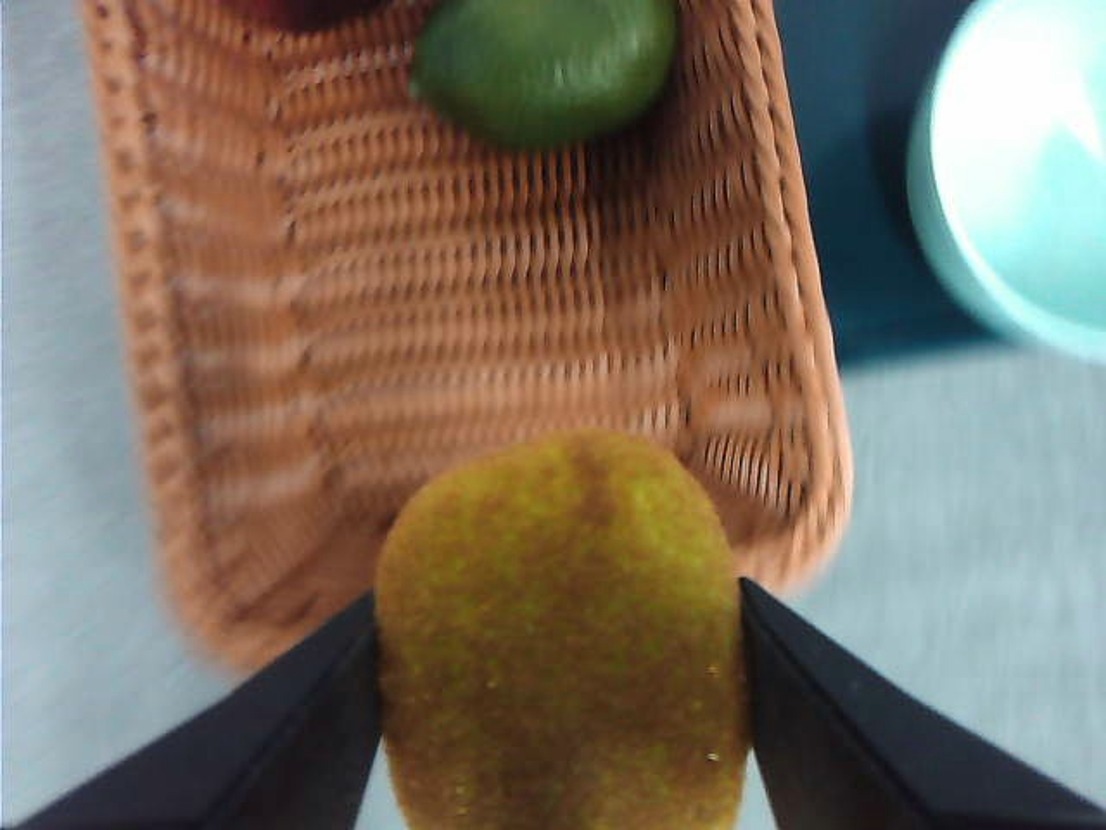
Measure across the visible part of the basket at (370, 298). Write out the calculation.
Real span ≈ 19.8 cm
Edge pixels: (128, 339), (810, 239)
Span in the image = √((810 − 128)² + (339 − 239)²) = 689 px
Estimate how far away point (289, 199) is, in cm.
27.6
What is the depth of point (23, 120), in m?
0.29
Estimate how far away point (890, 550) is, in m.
0.29
